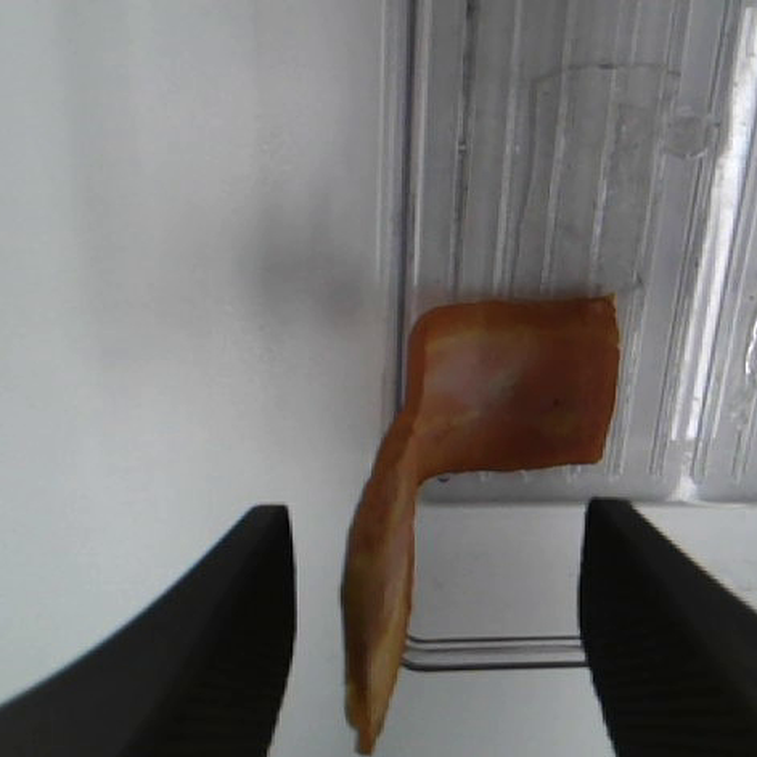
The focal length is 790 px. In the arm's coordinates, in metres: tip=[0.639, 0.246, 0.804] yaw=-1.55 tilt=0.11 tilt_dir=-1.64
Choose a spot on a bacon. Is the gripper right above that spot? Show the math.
Bacon: pixel (510, 388)
Where the gripper would land: (396, 378)
Error right in the image ≈ 0.027 m
Error up in the image ≈ -0.002 m
Image right, in the arm's axes = (cos(yaw), sin(yaw)) = (cos(-1.55), sin(-1.55)) = (0.021, -1.000)
Image up, in the arm's axes = (-sin(yaw), cos(yaw)) = (1.000, 0.021)
Move = error right × image right + error up × image up = 0.027 × (0.021, -1.000) + (-0.002) × (1.000, 0.021) = (-0.001, -0.027) m
Target = tip + move = (0.639, 0.246) + (-0.001, -0.027) = (0.638, 0.219) m
Distance to move = √((-0.001)² + (-0.027)²) = 0.027 m
Lined up (within 0.02 m)? 0.027 ≥ 0.02, so no
